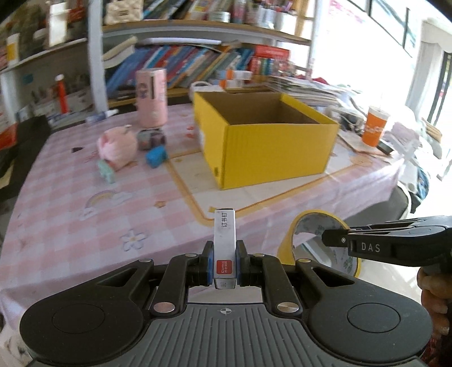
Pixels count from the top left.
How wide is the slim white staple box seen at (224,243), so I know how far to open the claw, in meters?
About 0.013 m.
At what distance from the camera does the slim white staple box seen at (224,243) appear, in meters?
About 0.124 m.
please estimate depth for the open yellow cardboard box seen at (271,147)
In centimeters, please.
About 33.5 cm.
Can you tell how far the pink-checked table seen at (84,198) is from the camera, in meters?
About 0.318 m.
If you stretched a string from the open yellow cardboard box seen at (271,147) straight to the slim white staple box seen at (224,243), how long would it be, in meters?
About 0.248 m.
